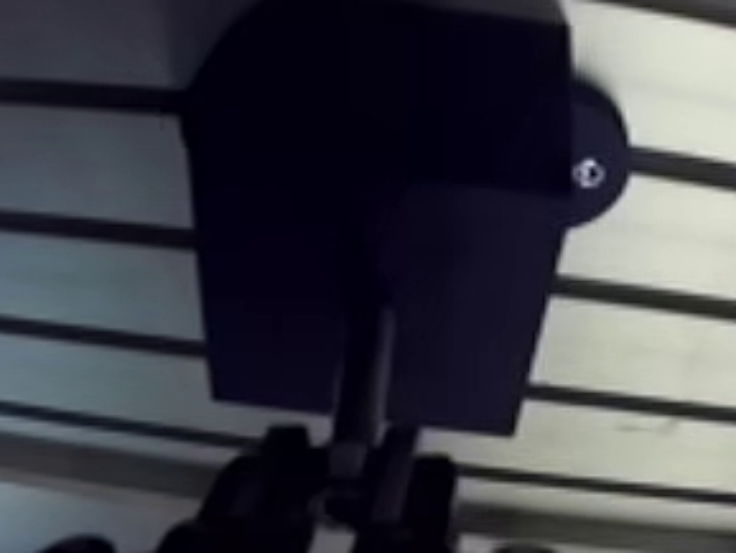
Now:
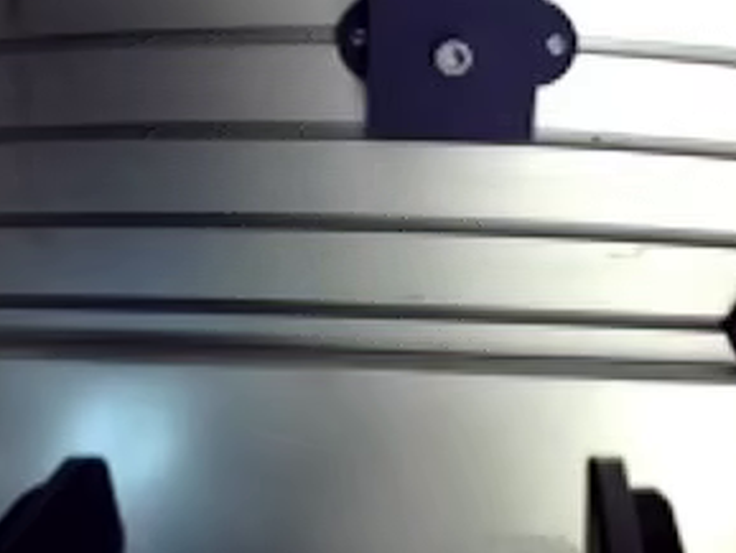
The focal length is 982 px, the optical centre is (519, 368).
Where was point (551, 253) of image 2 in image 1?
[534, 416]
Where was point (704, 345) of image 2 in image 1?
[732, 518]
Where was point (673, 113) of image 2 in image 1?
out of view
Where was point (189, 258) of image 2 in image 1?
[13, 365]
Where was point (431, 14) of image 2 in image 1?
[324, 237]
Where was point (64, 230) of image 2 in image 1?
out of view
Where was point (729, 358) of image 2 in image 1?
out of view
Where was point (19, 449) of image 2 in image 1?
out of view
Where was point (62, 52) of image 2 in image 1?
out of view
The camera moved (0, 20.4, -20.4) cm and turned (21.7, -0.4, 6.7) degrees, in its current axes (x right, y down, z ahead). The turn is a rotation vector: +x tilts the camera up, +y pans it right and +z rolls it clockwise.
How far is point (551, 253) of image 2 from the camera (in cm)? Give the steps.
Match in image 1: (534, 416)
Lens distortion: small
Corrected for the turn = (534, 416) rotated by (-21.7, 0.4, -6.7) degrees = (572, 812)
Disparity in y = 812 − 253 = 559 px
Pixels from centre = 812 − 368 = 444 px
Depth = (focal length × move down − pixels from centre × move ahead) / disparity = (982 × 20.4 − 444 × (-20.4)) / 559 = (20032.8 − (-9057.6)) / 559 = 29090.4 / 559 = 52.0 cm
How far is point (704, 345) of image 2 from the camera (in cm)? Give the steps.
Match in image 1: (732, 518)
Lens distortion: small
Corrected for the turn = (732, 518) rotated by (-21.7, 0.4, -6.7) degrees = (812, 911)
Disparity in y = 911 − 345 = 566 px
Pixels from centre = 911 − 368 = 543 px
Depth = (focal length × move down − pixels from centre × move ahead) / disparity = (982 × 20.4 − 543 × (-20.4)) / 566 = (20032.8 − (-11077.2)) / 566 = 31110 / 566 = 55.0 cm
